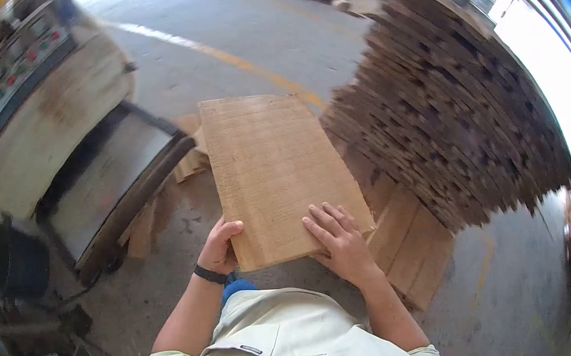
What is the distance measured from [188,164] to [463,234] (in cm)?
244.6

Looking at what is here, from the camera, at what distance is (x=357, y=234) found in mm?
446

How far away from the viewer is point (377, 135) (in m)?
1.124

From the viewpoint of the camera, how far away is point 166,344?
1.033 ft

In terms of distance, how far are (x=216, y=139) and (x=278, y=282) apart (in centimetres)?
124.0

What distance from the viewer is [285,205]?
0.474 meters

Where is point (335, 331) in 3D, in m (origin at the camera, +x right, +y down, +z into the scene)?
(0.089, 0.247, 0.327)

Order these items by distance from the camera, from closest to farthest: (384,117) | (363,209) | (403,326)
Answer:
(403,326)
(363,209)
(384,117)

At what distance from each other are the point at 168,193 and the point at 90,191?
81.2 centimetres

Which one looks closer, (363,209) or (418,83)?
(363,209)

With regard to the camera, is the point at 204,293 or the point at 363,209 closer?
the point at 204,293

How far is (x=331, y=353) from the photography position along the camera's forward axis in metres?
0.253

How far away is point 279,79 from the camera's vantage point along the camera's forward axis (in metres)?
1.887

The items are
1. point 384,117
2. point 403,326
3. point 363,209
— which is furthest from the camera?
point 384,117

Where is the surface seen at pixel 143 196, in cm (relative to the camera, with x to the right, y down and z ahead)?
(-50.9, 5.5, 74.7)

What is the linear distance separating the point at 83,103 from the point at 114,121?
0.264 metres

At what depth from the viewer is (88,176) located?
0.760 metres

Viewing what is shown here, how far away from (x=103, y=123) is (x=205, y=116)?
0.644 m

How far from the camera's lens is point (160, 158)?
0.794m

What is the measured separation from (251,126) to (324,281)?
122.3 centimetres

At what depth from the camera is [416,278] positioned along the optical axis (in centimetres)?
104.2

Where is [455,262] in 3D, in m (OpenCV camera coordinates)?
(1.533, 0.681, 1.619)

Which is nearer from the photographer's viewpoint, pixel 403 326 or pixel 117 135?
pixel 403 326
